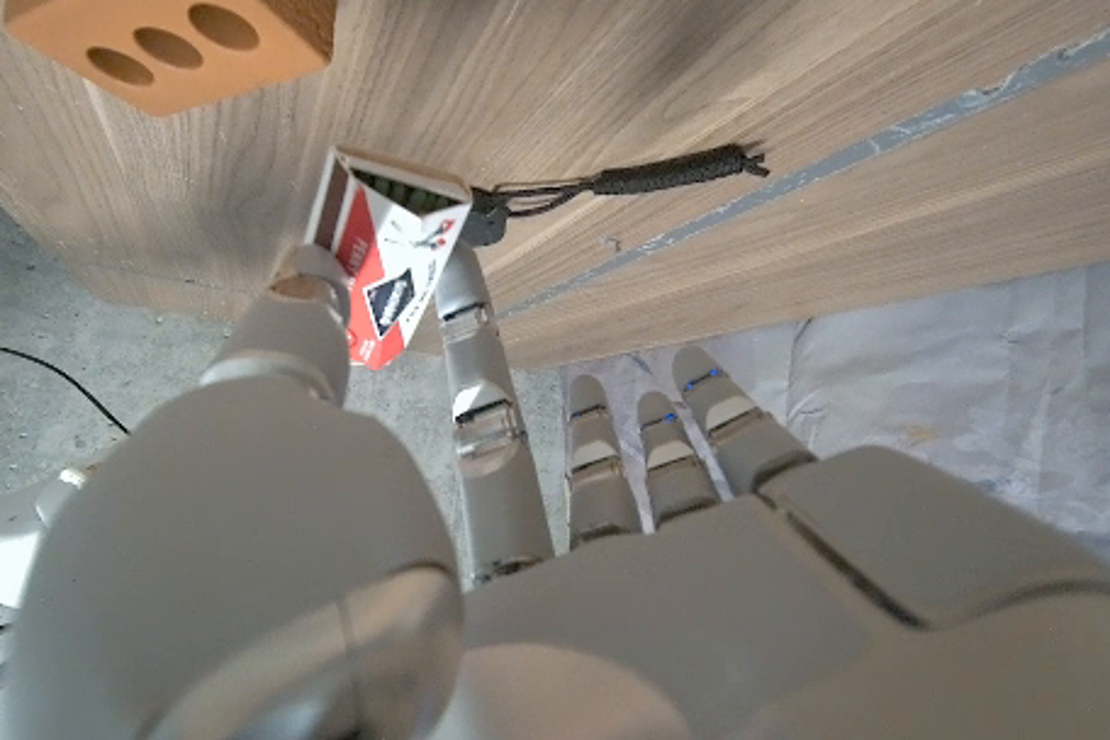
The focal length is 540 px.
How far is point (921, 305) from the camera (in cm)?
48.9
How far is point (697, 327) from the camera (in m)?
0.658
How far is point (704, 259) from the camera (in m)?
0.444
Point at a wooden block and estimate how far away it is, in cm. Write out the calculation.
Pixel: (171, 13)
Edges: (10, 34), (332, 34)
Apparent span = 332 − 10 = 322 px
True span ≈ 11.0 cm
Distance = focal length × true span ÷ apparent span = 540 × 11.0 ÷ 322 = 18.4 cm
